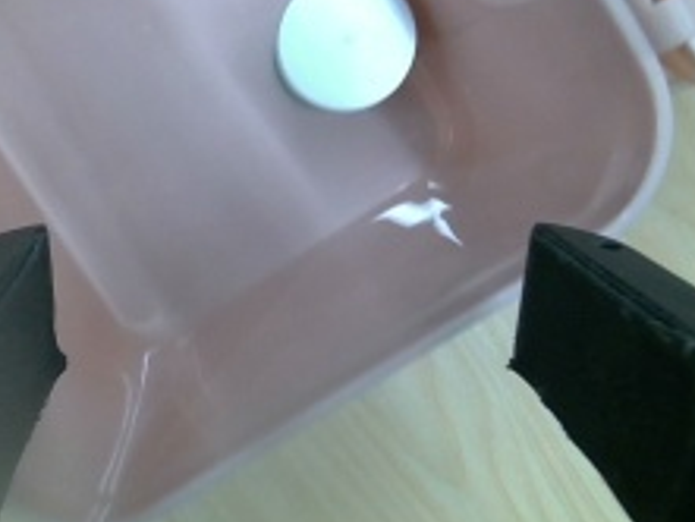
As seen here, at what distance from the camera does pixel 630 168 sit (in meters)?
0.148

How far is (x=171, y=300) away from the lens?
0.258 m

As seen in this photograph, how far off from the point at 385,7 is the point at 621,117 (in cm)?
7.7

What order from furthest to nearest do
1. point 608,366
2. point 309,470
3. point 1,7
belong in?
point 309,470 > point 1,7 > point 608,366

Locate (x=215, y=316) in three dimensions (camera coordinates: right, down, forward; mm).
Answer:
(-52, 21, 262)

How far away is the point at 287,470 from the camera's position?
0.278 metres

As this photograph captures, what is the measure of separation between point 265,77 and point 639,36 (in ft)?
0.463

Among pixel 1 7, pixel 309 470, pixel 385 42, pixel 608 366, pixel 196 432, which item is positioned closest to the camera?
pixel 608 366

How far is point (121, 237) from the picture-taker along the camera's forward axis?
0.250 meters

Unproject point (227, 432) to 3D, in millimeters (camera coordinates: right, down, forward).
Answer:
(-26, 37, 149)

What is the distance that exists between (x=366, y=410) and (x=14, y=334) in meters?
0.213

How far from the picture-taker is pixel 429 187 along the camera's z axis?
0.263 meters

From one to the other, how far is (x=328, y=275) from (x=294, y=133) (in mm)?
55

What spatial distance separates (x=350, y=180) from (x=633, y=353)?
0.184m

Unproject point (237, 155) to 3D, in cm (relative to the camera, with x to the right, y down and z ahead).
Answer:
(-4.2, -3.9, 25.2)

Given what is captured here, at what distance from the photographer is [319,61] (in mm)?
196

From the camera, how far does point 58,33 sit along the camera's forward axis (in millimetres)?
233

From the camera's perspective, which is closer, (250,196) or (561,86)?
(561,86)

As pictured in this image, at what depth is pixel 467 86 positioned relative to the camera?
244 millimetres

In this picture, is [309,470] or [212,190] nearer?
[212,190]

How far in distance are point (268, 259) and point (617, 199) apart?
14.2cm

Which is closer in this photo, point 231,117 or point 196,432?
point 196,432

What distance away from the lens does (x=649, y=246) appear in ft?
0.943
